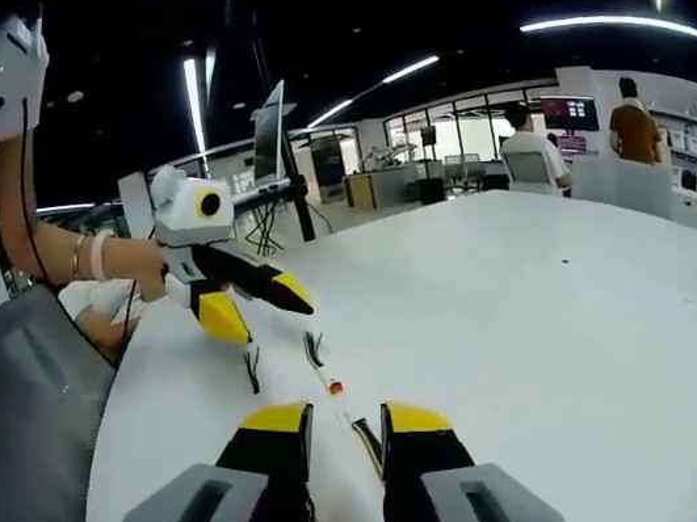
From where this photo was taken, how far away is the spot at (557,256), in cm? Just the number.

33.3

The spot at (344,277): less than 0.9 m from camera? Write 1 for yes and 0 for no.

1

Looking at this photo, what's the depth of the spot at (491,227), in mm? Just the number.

516

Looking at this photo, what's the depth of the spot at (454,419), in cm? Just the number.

14.7

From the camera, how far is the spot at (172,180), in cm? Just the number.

22.9

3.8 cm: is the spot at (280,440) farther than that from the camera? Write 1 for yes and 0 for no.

1

